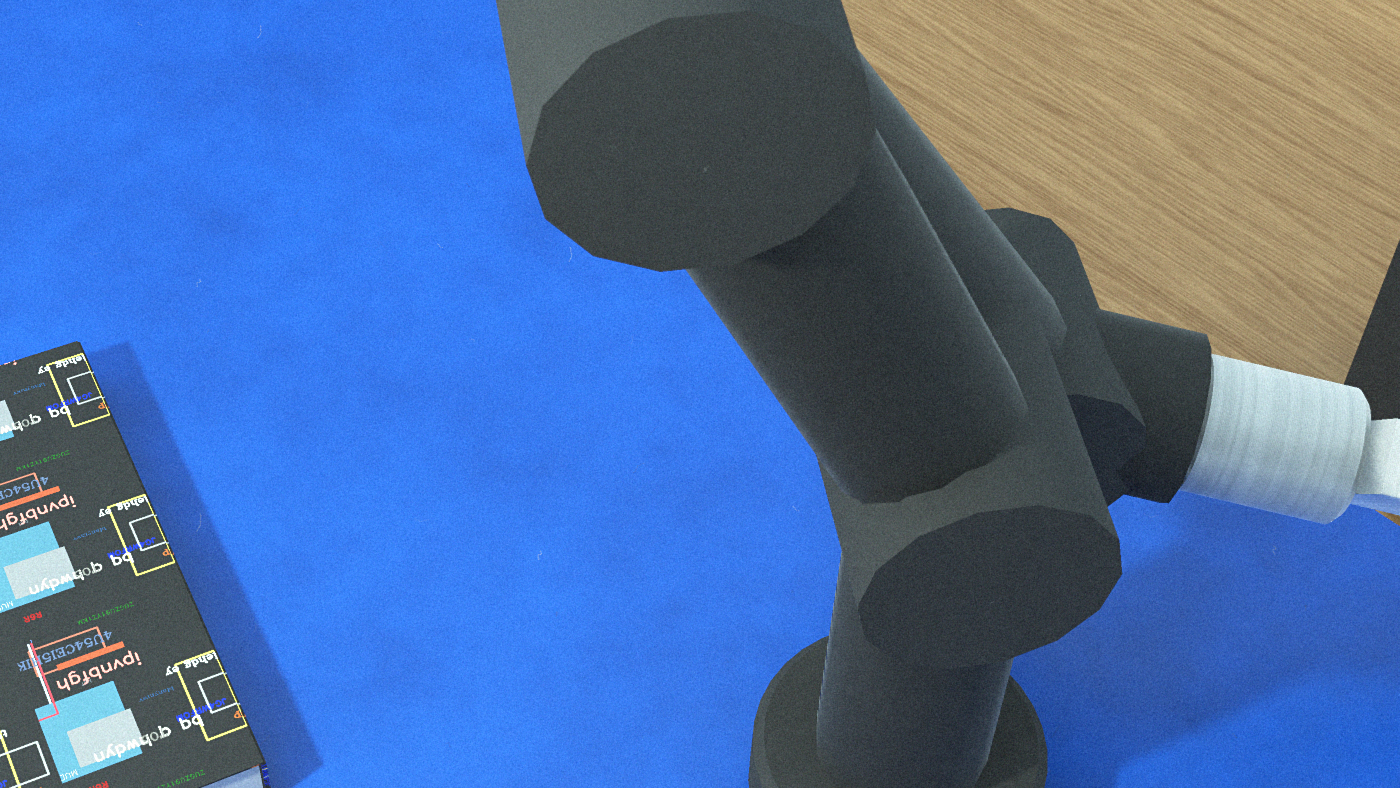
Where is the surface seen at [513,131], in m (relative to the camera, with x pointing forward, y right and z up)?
(1.139, -0.091, 0.128)

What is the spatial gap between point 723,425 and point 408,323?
15.2 cm

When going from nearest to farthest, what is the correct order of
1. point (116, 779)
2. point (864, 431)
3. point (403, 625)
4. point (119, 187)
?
point (864, 431) → point (116, 779) → point (403, 625) → point (119, 187)

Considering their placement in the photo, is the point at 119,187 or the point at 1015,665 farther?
the point at 119,187

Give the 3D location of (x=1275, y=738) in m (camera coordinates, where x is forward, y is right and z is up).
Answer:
(0.930, 0.229, -0.137)

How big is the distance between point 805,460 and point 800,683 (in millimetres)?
143

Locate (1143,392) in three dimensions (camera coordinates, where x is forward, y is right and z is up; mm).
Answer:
(839, 159, 1)

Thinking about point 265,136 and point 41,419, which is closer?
point 41,419

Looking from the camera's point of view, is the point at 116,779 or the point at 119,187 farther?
the point at 119,187

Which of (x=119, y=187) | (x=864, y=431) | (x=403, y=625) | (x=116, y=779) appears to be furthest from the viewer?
(x=119, y=187)

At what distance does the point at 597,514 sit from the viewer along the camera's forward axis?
988 mm

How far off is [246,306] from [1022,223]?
377 millimetres

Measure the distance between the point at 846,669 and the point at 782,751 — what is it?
7.4cm

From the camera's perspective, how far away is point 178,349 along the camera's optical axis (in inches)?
40.88

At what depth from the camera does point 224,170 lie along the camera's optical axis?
3.651 feet

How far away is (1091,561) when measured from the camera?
72.8 centimetres

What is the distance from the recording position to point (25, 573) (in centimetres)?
92.1

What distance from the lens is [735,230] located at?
586 millimetres

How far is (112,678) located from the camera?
891 millimetres

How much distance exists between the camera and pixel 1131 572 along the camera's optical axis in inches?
38.62

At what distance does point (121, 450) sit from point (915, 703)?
0.361 metres

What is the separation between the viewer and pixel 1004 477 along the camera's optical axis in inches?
27.81

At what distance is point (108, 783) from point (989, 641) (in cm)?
33.6
